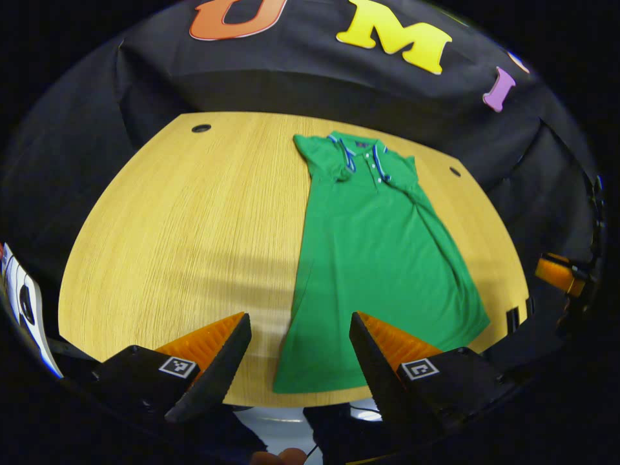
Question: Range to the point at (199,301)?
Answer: 19.0 centimetres

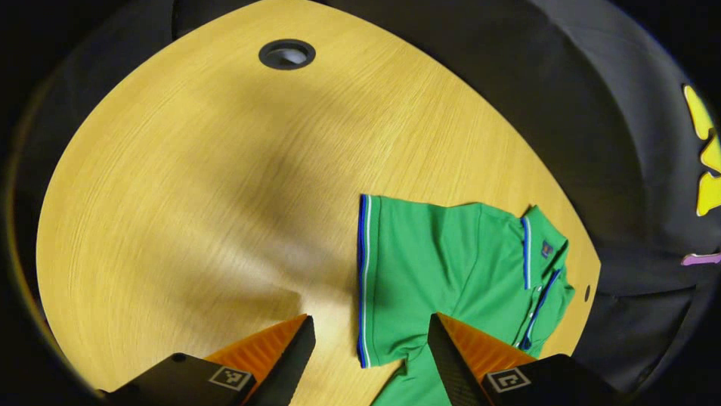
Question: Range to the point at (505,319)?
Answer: 21.5 centimetres

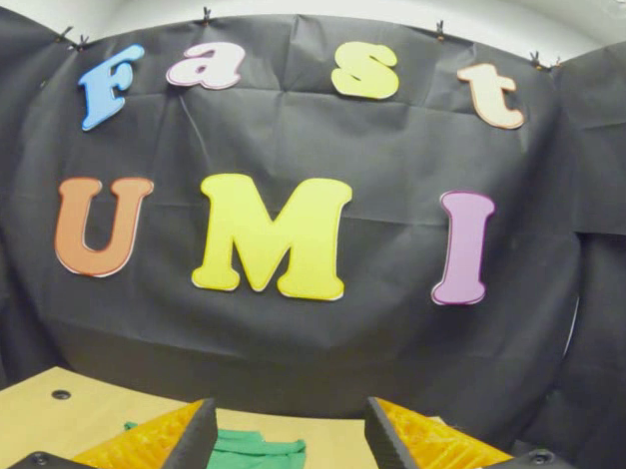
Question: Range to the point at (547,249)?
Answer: 70.8 centimetres

